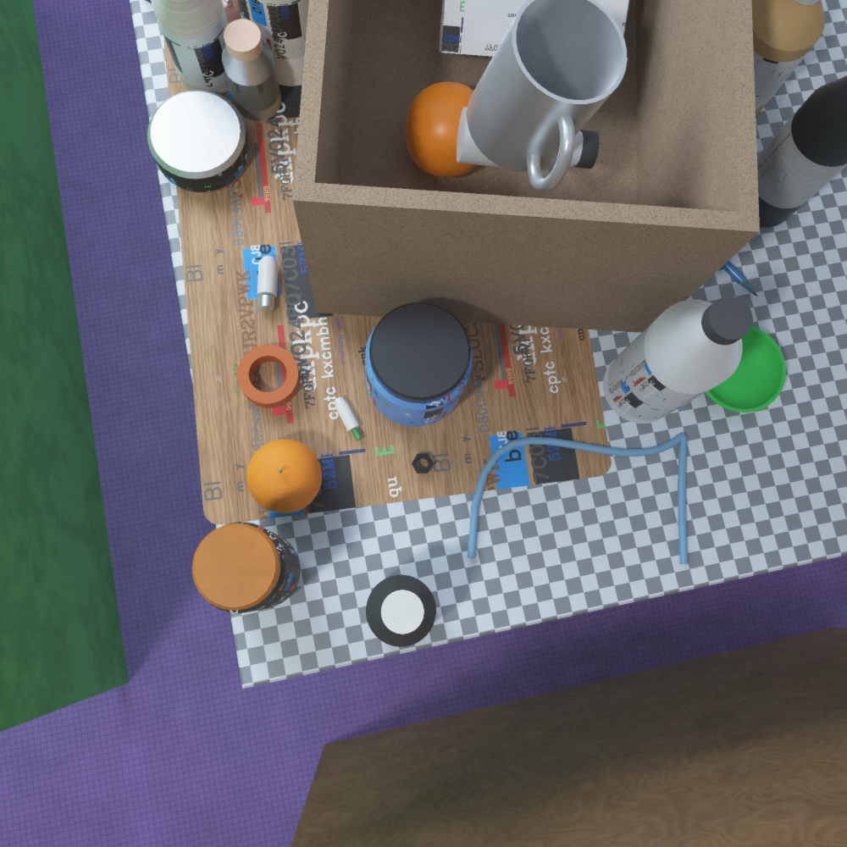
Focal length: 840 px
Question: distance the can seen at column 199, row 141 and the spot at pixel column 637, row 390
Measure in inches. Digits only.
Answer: 17.0

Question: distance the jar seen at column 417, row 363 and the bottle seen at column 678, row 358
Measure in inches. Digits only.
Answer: 7.5

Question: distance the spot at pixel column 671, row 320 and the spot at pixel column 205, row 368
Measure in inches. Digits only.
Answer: 15.3

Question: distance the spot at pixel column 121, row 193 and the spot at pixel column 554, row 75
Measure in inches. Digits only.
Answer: 43.7

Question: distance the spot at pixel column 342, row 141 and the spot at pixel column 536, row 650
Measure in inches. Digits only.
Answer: 37.7

